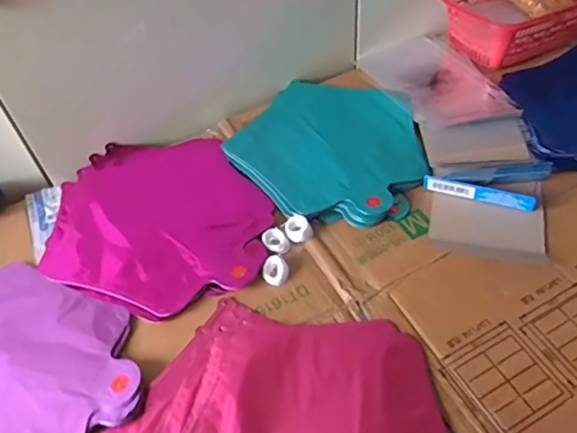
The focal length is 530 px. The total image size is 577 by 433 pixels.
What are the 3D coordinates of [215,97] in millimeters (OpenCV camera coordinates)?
(-104, -168, 749)

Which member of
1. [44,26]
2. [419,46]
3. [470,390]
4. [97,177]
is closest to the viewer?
[470,390]

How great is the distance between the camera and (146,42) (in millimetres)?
652

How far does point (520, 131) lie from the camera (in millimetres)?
663

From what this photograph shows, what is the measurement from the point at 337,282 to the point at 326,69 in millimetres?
387

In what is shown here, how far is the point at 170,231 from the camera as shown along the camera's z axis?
22.81 inches

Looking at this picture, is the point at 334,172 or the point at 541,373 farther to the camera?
the point at 334,172

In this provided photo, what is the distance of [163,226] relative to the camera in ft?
1.919

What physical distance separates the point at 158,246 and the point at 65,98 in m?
0.209

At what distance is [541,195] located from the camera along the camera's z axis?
1.952 ft

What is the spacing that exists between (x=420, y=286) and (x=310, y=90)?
0.353 m

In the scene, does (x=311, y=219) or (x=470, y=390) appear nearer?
(x=470, y=390)

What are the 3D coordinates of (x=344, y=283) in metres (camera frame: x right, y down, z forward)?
(0.056, 0.068, 0.535)

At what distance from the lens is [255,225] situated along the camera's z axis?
22.55 inches

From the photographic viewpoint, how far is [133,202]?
2.015 ft

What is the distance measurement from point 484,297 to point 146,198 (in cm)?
38.6

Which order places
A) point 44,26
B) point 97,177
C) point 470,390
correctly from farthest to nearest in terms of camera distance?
1. point 97,177
2. point 44,26
3. point 470,390

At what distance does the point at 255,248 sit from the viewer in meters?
0.554

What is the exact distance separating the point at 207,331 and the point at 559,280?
0.353 metres

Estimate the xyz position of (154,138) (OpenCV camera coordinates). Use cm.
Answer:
(-18.3, -10.6, 71.9)

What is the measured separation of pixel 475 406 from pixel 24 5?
1.846 ft

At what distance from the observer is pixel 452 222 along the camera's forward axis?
0.575m
